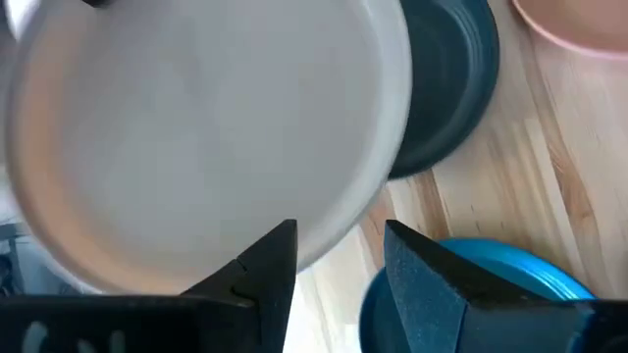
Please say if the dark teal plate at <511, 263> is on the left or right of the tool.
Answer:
Right.
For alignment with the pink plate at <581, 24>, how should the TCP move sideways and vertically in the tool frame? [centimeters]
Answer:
Right 18.5 centimetres; up 8.4 centimetres.
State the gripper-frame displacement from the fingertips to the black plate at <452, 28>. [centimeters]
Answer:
Right 10.6 centimetres; up 8.4 centimetres; forward 20.1 centimetres.
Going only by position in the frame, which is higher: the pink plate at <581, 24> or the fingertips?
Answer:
The pink plate at <581, 24>.
